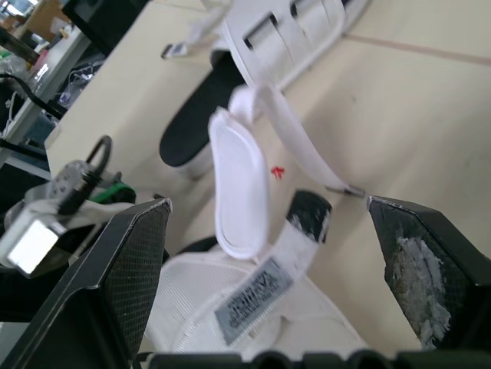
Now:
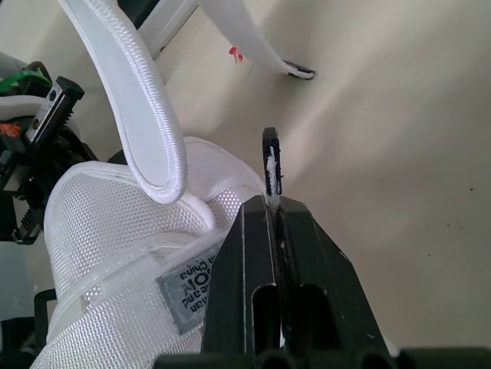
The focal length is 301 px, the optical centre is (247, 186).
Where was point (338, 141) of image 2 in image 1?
[370, 252]
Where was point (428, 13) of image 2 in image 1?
[422, 169]
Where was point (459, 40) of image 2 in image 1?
[445, 189]
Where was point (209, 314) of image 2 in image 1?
on the gripper
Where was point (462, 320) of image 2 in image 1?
out of view
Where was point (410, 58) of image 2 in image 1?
[414, 197]
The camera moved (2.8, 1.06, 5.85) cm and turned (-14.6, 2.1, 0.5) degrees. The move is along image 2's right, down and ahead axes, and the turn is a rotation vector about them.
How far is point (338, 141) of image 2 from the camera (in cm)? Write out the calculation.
Same point in image 1: (370, 252)
Lens distortion: small
With the camera's turn undone = (370, 252) rotated by (14.6, -2.1, -0.5) degrees = (355, 173)
Parallax in y = 173 − 141 = 32 px
Pixels from centre = 173 − 186 = -13 px
Depth = (focal length × move down − pixels from centre × move ahead) ÷ parallax = (301 × 1.06 − (-13) × 5.85) ÷ 32 = (319.06 − (-76.05)) ÷ 32 = 395.11 ÷ 32 = 12.3 cm
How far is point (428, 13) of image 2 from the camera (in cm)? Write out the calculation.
Same point in image 1: (422, 169)
Lens distortion: small
With the camera's turn undone = (422, 169) rotated by (14.6, -2.1, -0.5) degrees = (415, 89)
Parallax in y = 89 − 13 = 76 px
Pixels from centre = 89 − 186 = -97 px
Depth = (focal length × move down − pixels from centre × move ahead) ÷ parallax = (301 × 1.06 − (-97) × 5.85) ÷ 76 = (319.06 − (-567.45)) ÷ 76 = 886.51 ÷ 76 = 11.7 cm
